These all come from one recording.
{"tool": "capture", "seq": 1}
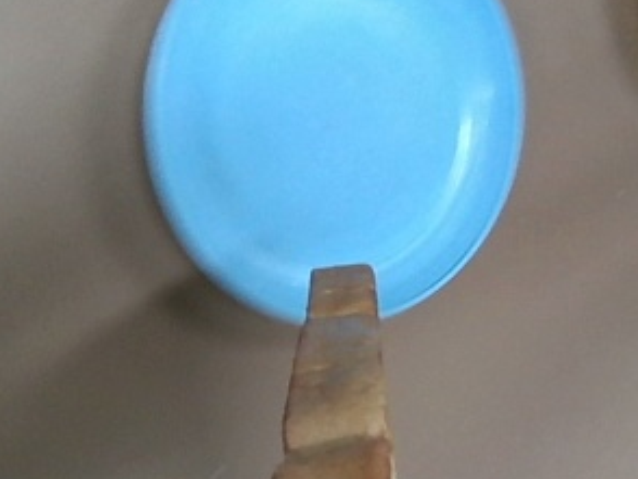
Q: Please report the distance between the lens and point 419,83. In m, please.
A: 0.45 meters
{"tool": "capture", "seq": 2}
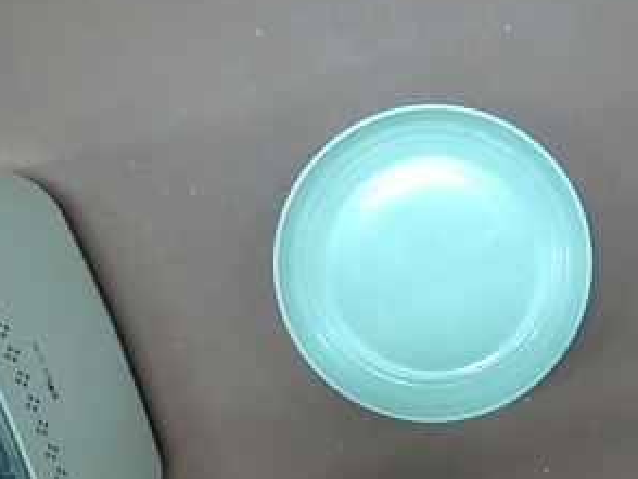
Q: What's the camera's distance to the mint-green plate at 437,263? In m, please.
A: 0.54 meters
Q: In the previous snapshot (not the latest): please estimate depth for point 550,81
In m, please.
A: 0.49 meters
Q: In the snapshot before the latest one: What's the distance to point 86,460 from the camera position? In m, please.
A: 0.40 meters
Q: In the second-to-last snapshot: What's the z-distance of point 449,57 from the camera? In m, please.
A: 0.45 meters
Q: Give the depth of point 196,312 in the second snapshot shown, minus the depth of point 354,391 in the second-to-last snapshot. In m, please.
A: 0.41 meters
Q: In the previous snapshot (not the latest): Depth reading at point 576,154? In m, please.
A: 0.51 meters
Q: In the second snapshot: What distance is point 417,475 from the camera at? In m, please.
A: 0.56 meters
